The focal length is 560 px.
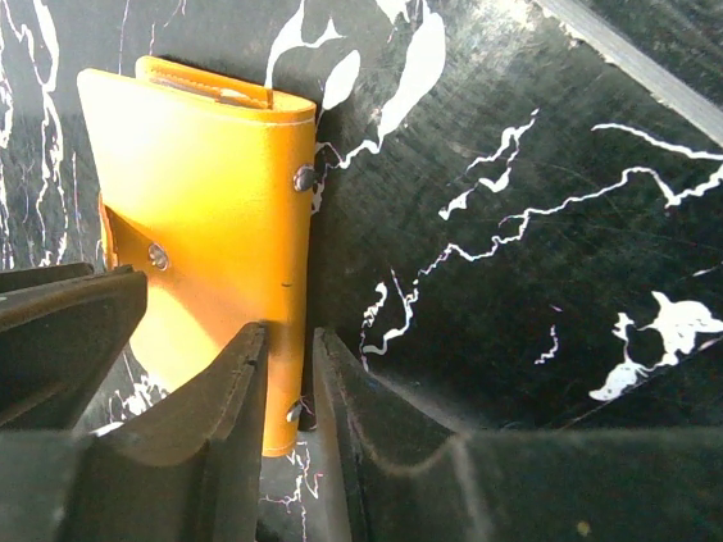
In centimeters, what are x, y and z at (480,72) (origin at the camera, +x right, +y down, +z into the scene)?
(2.1, -3.5, 10.1)

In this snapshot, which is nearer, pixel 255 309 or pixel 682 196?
pixel 682 196

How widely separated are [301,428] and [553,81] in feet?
0.404

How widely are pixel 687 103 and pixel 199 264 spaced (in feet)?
0.381

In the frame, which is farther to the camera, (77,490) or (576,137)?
(576,137)

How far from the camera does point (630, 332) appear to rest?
3.91 inches

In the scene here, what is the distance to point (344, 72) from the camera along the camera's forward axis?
0.119 metres

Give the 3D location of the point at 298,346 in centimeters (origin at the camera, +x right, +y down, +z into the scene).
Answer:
(-1.8, 2.1, 15.2)

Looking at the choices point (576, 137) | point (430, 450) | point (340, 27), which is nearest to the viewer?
point (430, 450)

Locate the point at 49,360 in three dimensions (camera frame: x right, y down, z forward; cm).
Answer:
(-7.4, 2.1, 12.3)

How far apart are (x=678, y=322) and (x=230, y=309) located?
0.344 feet

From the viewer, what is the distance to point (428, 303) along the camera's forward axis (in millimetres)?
125

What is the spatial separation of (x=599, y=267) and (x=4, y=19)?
25.6 centimetres

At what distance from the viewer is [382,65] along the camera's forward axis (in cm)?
11.3

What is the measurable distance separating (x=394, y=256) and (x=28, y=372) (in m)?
0.087

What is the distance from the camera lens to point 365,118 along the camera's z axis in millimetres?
119

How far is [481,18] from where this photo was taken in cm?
9.7

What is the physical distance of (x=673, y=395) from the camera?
3.86 inches

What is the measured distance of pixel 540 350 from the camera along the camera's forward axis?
11.1 centimetres

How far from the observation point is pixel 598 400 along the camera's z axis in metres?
0.107

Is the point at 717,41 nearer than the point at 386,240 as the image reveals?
Yes

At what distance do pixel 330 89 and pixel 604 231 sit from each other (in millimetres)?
64

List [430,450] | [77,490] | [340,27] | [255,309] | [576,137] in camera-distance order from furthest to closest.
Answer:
[255,309] → [340,27] → [576,137] → [430,450] → [77,490]
